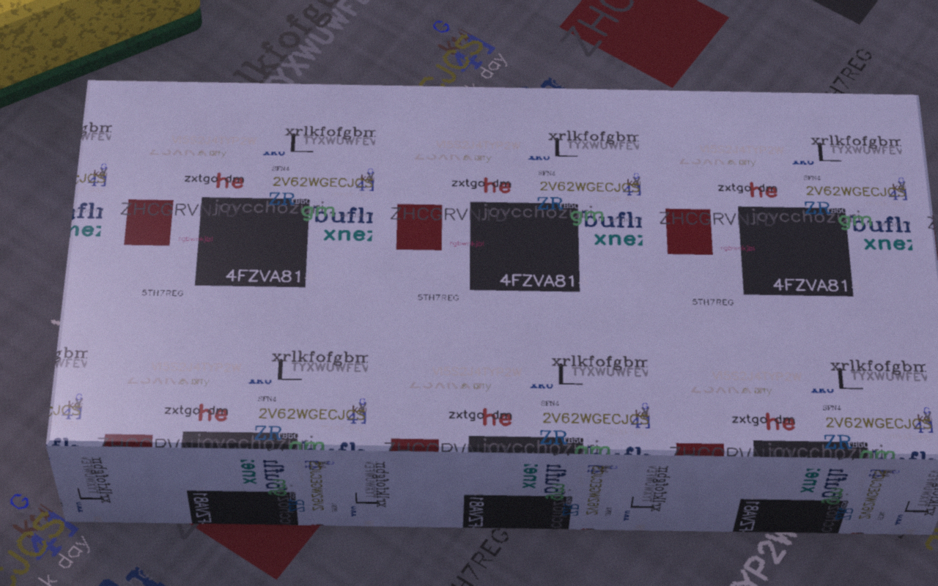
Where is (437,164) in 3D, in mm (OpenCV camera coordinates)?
(-7, -28, 530)

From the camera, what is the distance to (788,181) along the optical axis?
0.529 meters

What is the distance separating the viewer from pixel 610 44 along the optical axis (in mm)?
594

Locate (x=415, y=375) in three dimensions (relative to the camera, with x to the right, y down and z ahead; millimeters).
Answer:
(-11, 17, 501)

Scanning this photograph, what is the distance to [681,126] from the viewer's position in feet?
1.761

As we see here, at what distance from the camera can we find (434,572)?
0.515m

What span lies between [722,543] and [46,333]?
15.8cm

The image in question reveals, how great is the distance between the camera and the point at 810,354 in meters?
0.505

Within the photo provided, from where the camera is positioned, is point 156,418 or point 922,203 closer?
point 156,418

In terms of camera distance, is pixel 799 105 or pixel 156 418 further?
pixel 799 105

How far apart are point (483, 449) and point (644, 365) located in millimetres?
39

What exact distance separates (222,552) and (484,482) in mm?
60

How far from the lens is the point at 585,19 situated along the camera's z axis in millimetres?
598

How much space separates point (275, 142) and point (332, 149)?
1.3 centimetres

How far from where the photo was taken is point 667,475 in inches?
19.67

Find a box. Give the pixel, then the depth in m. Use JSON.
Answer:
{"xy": [499, 310], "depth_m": 0.510}

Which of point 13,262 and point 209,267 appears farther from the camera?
point 13,262

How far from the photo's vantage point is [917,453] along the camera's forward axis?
0.493m
